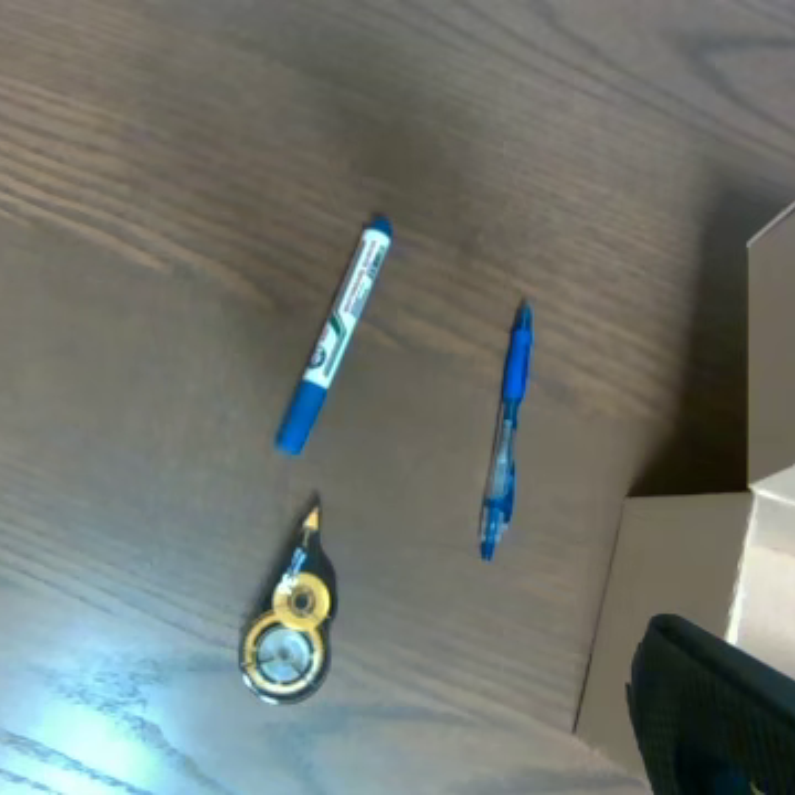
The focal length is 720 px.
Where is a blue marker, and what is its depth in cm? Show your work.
Position in the image: (299, 418)
Endpoints: (286, 450), (385, 219)
Apparent size = √((385 − 286)² + (450 − 219)²) = 251 px
True size ≈ 14.1 cm
Depth = focal length × true size ÷ apparent size = 720 × 14.1 ÷ 251 = 40.4 cm
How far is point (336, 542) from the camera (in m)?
0.383
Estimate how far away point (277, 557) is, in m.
0.379
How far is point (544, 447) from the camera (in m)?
0.403
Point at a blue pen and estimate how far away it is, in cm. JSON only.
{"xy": [500, 493], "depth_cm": 39.3}
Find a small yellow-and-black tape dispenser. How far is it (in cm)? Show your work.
Position in the image: (288, 630)
Endpoints: (278, 704), (303, 520)
Apparent size = √((303 − 278)² + (704 − 520)²) = 186 px
True size ≈ 9.3 cm
Depth = focal length × true size ÷ apparent size = 720 × 9.3 ÷ 186 = 36.0 cm
